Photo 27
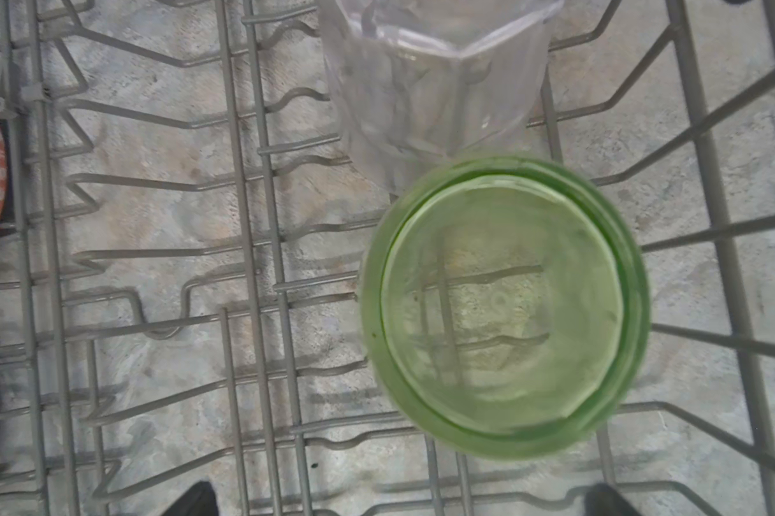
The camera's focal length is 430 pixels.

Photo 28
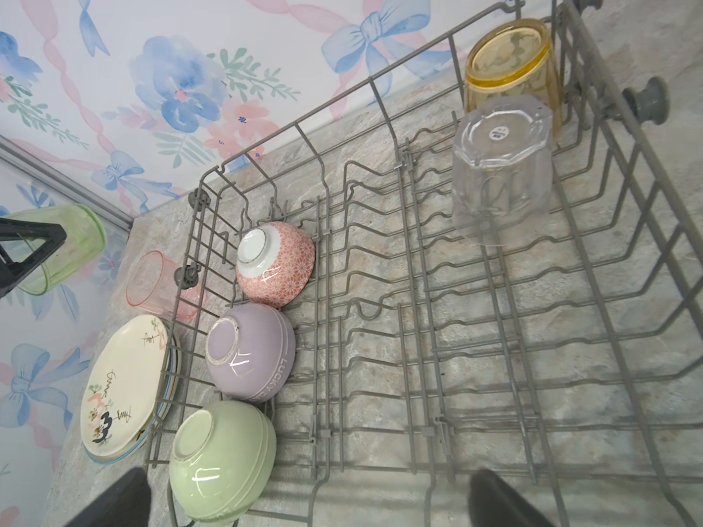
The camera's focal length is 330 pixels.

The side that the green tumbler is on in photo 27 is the right.
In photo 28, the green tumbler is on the left.
